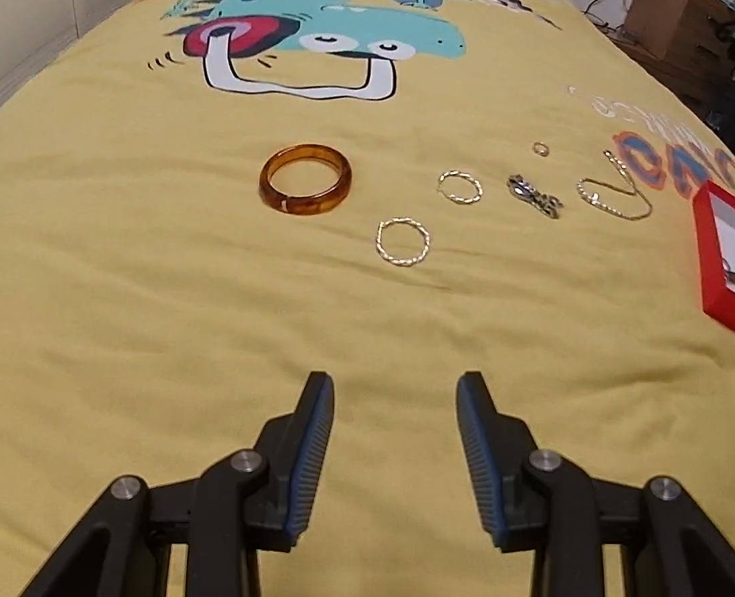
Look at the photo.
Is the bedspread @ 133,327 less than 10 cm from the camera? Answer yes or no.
no

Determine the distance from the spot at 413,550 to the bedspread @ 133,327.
21.8 cm

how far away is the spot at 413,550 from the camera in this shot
18.5 cm

